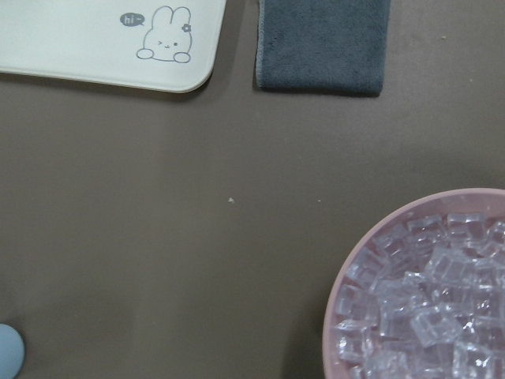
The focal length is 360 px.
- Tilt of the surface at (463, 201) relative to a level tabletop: 64°
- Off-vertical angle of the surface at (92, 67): 88°
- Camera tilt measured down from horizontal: 79°
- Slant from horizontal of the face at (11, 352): 82°
